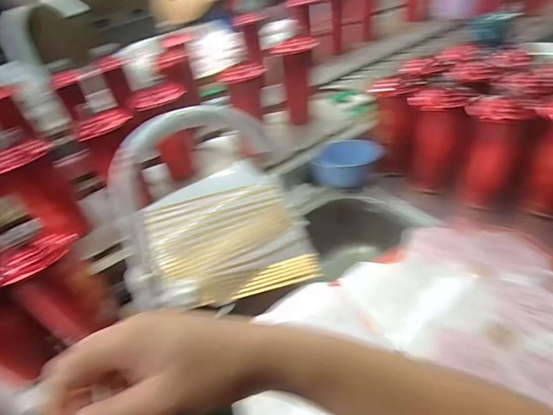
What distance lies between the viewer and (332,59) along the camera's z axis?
105.2 cm

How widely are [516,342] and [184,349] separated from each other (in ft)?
1.32

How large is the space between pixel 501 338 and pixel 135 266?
45.9 cm

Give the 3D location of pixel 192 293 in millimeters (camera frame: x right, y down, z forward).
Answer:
(-117, 119, 499)

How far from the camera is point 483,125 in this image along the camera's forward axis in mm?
520

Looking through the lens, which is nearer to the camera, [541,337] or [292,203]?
[541,337]

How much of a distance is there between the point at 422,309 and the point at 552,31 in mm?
973

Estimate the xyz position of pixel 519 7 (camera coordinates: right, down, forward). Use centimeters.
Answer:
(71.8, -59.0, 106.0)

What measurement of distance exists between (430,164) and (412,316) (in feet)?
0.91

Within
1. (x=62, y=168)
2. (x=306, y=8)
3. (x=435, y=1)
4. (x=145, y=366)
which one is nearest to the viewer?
(x=145, y=366)

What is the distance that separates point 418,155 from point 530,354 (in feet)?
1.10

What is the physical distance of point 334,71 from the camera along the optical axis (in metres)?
1.02

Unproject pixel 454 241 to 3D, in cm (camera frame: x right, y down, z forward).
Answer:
(26.6, 5.1, 53.5)

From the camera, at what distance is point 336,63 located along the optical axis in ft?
3.44

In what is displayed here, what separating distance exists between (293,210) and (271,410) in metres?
0.34

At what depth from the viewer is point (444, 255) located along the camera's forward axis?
0.52 metres

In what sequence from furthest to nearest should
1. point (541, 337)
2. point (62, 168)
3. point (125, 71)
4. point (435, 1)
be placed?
point (435, 1) → point (125, 71) → point (62, 168) → point (541, 337)

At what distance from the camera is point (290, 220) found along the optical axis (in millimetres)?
648

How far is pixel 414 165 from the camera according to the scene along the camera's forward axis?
2.067ft

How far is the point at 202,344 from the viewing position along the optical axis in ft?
0.64

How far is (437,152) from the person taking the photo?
59.9 centimetres

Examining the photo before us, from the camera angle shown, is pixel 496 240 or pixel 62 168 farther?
pixel 62 168
